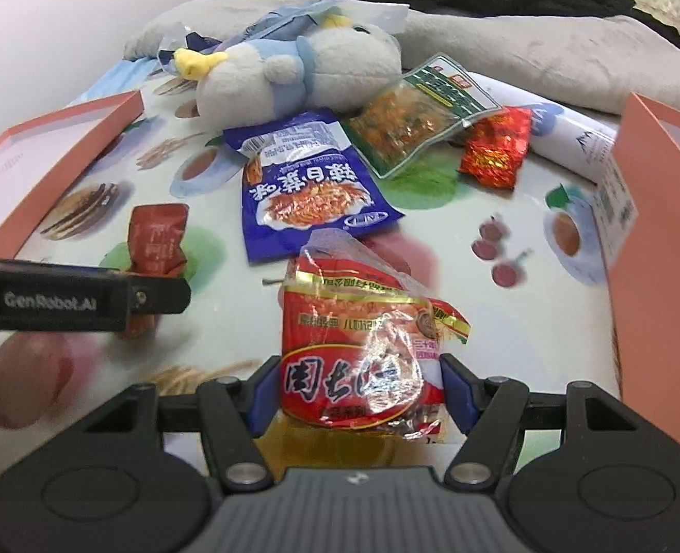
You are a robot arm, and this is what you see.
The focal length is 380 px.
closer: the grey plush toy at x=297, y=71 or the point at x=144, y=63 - The grey plush toy at x=297, y=71
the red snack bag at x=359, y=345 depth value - 12.8 cm
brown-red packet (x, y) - x=158, y=241
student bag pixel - Student bag not found
